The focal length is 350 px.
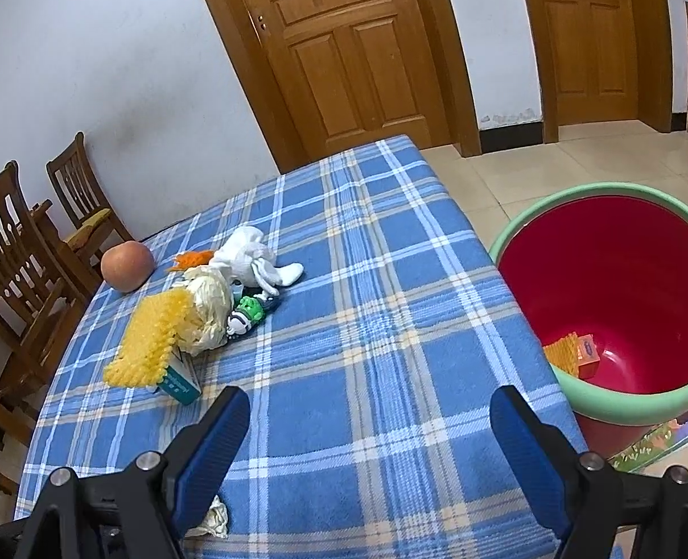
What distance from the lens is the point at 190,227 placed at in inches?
20.04

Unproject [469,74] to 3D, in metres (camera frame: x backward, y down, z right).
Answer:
(-1.306, -0.936, 0.546)

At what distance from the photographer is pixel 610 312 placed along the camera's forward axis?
36.3cm

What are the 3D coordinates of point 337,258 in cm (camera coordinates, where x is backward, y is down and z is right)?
(-30.7, -1.8, -0.6)

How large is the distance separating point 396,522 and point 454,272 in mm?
174

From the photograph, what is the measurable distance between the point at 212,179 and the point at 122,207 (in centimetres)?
62.3

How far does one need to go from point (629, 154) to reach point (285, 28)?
1811 millimetres

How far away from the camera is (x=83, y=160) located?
143.6 cm

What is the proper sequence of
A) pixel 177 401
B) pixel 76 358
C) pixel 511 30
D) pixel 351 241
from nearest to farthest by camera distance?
pixel 177 401, pixel 351 241, pixel 76 358, pixel 511 30

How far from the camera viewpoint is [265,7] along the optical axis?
1304 millimetres

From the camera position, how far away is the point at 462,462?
0.149 meters

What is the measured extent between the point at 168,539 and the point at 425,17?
181.7 centimetres

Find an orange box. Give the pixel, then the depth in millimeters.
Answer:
(586, 353), 368 millimeters

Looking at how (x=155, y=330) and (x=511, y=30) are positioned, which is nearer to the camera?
(x=155, y=330)

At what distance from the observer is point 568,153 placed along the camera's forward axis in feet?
4.450

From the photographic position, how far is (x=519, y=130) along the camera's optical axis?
4.777 feet

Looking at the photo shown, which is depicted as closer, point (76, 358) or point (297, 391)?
point (297, 391)

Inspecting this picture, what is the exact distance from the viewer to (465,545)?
0.118 metres
